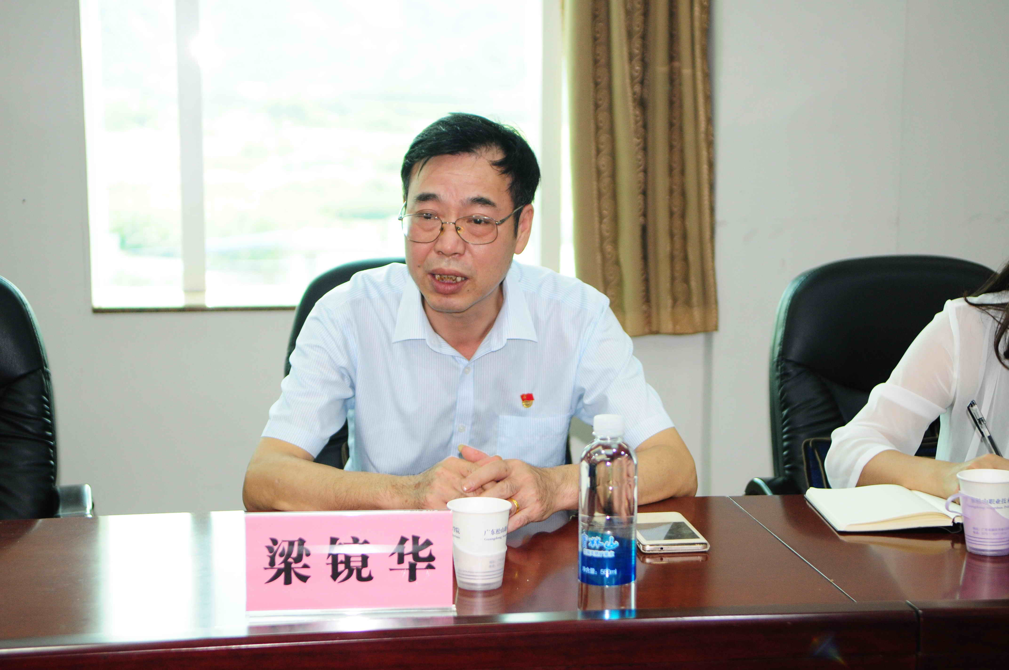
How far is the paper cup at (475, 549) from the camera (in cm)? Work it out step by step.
Edges: (479, 496), (479, 590)
Real size ≈ 10.6 cm
Size in the image = 590 - 496 = 94 px
Focal length ≈ 1870 px
Depth = focal length × real size / size in the image = 1870 × 10.6 / 94 = 210.9 cm
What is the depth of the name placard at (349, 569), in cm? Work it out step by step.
Edges: (245, 565), (453, 561)
Real size ≈ 22.4 cm
Size in the image = √((453 - 245)² + (565 - 561)²) = 208 px
Depth = focal length × real size / size in the image = 1870 × 22.4 / 208 = 201.4 cm
